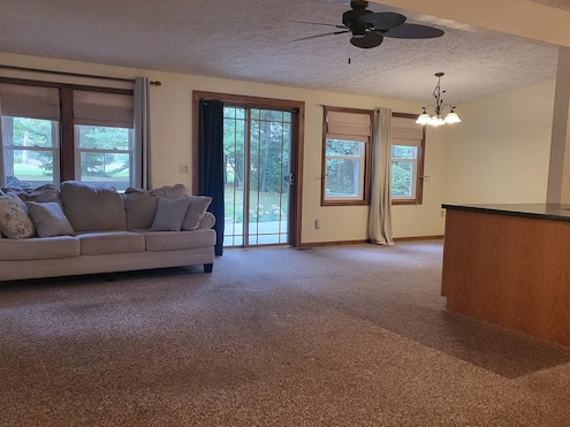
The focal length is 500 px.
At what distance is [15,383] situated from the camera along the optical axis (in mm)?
2587

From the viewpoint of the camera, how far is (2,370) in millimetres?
2761

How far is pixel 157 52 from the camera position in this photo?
549 cm

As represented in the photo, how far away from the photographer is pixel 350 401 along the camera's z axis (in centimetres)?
239

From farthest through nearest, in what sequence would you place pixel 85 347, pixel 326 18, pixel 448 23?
pixel 326 18 → pixel 448 23 → pixel 85 347

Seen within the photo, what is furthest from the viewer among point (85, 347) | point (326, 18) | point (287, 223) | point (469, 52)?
point (287, 223)

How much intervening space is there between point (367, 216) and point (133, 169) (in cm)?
366

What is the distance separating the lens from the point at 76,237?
4.75 metres

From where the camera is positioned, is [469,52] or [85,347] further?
[469,52]

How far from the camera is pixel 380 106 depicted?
7757mm

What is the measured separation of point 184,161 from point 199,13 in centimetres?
232

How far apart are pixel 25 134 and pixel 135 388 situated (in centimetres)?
413

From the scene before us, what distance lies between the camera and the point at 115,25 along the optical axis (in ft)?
15.5

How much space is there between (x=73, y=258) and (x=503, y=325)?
375cm

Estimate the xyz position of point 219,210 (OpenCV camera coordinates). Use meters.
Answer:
(-0.85, -0.04, 6.57)

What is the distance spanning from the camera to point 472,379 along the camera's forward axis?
105 inches

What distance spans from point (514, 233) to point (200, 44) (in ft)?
11.8

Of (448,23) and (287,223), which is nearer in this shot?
(448,23)

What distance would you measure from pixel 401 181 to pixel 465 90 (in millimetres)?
1731

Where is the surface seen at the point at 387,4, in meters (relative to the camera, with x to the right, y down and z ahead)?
(0.70, -1.43, 3.41)

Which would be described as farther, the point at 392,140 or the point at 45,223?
the point at 392,140

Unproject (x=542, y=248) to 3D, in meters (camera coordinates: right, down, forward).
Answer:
(1.76, 0.24, 3.31)

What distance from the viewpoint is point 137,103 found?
19.5 ft
